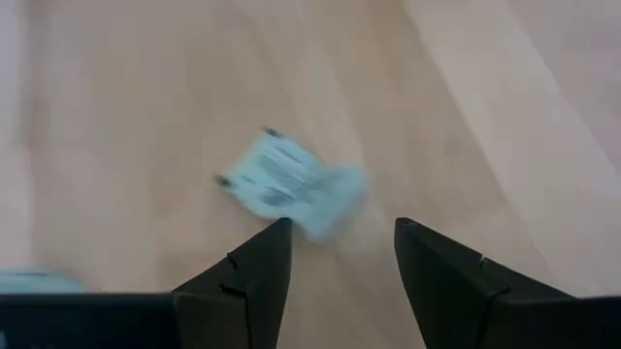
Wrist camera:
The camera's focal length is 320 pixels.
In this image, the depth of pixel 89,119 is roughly 15cm.
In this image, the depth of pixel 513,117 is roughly 14cm.
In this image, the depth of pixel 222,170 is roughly 14cm.
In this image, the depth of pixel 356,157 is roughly 14cm.
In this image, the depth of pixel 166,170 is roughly 14cm.
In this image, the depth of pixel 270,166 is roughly 14cm.
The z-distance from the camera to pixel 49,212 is 14cm.
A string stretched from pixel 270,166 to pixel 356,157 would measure 4cm.
